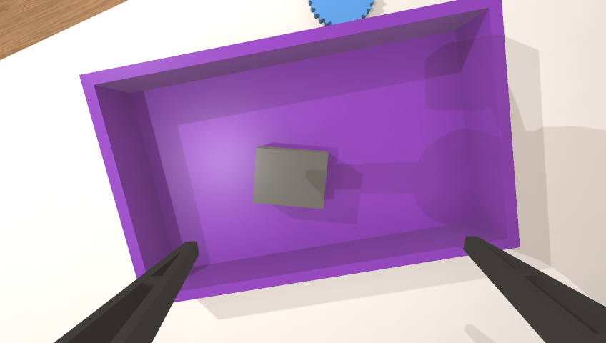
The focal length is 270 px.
camera depth of the block at pixel 290,176	20.3 centimetres.
dist the block at pixel 290,176 to the tray at pixel 338,96	7.6 centimetres.
farther from camera (the surface at 257,172 vs the surface at 604,271)	The surface at 604,271.
estimated depth of the tray at pixel 338,96	21.9 centimetres.
the surface at 88,279 depth (from camera)	24.8 centimetres.
the surface at 245,21 compared to the surface at 497,66, nearer	The surface at 497,66.
point-to-point distance the surface at 245,21–the surface at 420,156	17.7 centimetres.
